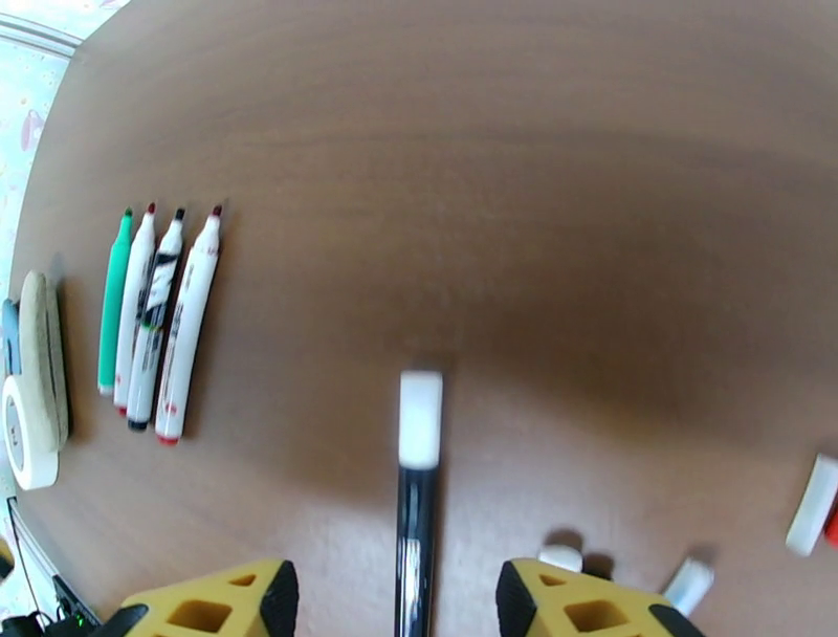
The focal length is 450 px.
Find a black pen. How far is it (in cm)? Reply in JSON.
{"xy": [418, 535], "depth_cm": 15.7}
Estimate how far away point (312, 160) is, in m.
0.187
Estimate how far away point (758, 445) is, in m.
0.119
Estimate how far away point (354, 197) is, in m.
0.178
